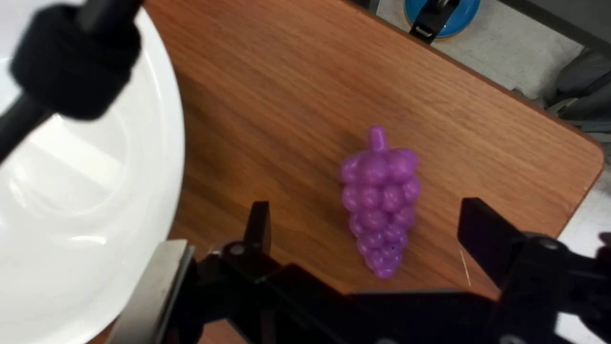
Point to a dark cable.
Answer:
(81,62)

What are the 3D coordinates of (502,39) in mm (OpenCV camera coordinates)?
(511, -348, 911)

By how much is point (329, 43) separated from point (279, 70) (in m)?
0.035

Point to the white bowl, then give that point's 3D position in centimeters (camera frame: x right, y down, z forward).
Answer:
(95, 191), at (-13.9, 1.2, 23.1)

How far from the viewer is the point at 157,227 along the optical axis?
0.157 meters

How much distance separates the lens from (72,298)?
20.7cm

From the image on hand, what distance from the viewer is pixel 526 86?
2.975 ft

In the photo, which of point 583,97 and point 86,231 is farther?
point 583,97

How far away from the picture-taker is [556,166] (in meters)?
0.204

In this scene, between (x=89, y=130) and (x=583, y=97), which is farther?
(x=583, y=97)

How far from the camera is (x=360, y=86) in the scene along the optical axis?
216 mm

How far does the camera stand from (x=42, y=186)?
0.235 m

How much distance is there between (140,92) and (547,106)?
97.2cm

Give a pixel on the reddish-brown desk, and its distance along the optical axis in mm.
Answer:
[287,95], 221 mm

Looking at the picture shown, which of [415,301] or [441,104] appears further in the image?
[441,104]

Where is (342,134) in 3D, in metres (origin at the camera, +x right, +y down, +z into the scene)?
(0.023, -0.024, 0.218)

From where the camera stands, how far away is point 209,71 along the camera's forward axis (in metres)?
0.227

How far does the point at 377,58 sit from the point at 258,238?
143 mm

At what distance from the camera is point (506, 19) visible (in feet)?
2.988

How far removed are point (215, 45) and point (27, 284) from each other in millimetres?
189
